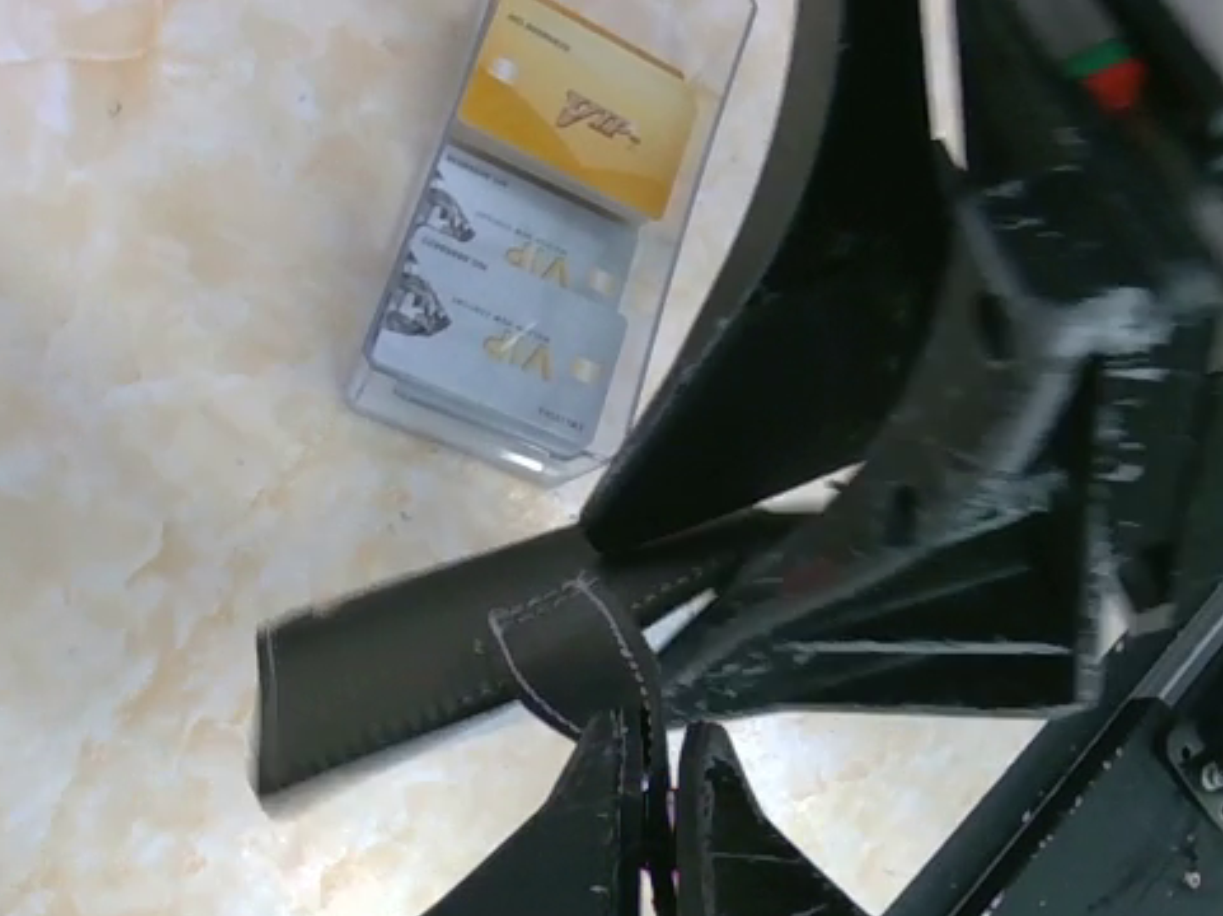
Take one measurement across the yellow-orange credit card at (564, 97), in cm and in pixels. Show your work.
Real span ~ 8.4 cm
Edges: (479, 55), (682, 156)
Span in the image = sqrt((682 - 479)**2 + (156 - 55)**2) = 227 px
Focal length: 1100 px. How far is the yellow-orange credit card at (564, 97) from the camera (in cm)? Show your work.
Distance = focal length * real span / span in the image = 1100 * 8.4 / 227 = 40.7 cm
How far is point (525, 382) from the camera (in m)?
0.407
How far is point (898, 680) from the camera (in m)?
0.184
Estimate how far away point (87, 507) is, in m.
0.373
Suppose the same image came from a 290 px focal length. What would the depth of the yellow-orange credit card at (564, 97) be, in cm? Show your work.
Distance = focal length * real span / span in the image = 290 * 8.4 / 227 = 10.7 cm
